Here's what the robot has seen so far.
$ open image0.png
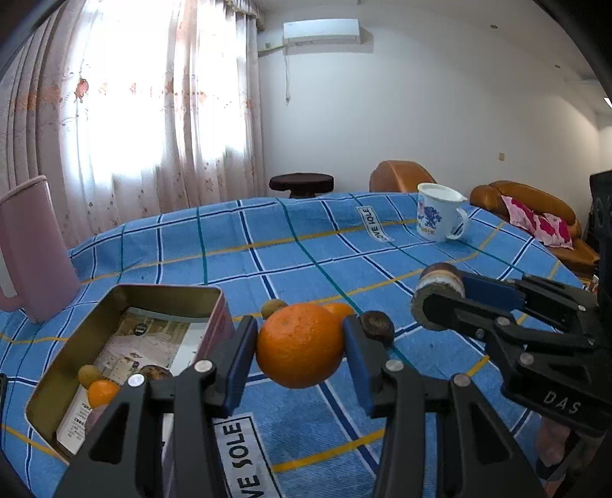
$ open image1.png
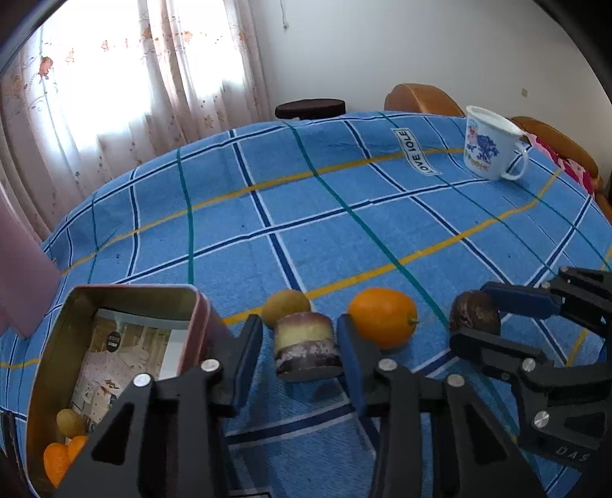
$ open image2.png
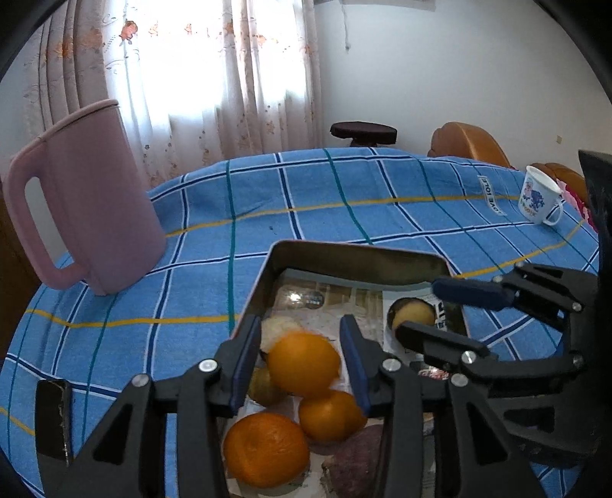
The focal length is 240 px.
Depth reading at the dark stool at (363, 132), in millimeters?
1684
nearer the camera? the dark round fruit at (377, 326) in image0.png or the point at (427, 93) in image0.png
dark round fruit at (377, 326) in image0.png
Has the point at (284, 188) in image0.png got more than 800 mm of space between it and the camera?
Yep
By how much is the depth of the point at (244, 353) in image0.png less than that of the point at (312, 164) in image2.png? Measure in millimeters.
236
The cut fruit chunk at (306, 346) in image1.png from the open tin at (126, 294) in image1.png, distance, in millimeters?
126
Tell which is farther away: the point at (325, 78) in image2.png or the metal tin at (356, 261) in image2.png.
point at (325, 78) in image2.png
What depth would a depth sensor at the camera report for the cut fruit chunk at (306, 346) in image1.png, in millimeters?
102
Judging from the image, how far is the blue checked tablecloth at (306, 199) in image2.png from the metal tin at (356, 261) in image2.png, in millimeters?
153
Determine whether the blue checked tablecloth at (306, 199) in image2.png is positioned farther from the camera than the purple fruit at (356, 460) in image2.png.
Yep
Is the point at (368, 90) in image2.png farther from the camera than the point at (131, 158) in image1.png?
Yep
